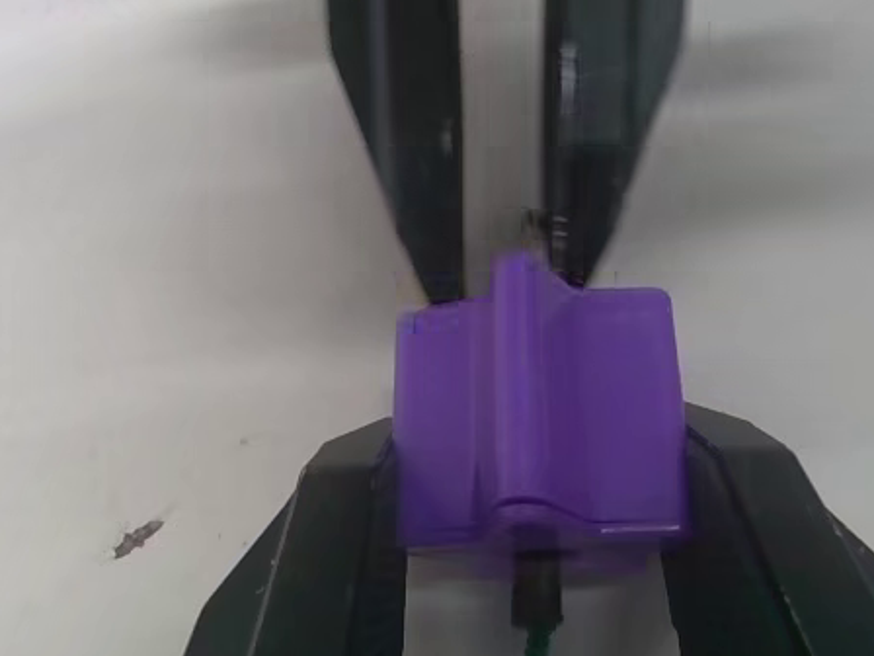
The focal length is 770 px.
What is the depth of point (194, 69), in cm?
14.3
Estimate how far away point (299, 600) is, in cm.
6.3
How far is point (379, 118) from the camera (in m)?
0.096
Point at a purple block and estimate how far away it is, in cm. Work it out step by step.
Pixel: (539, 403)
Edges: (395, 415), (682, 405)
Size in pixels = sqrt((682 - 395)**2 + (415 - 405)**2) = 287 px
True size ~ 3.1 cm
Distance = focal length * true size / size in pixels = 770 * 3.1 / 287 = 8.3 cm
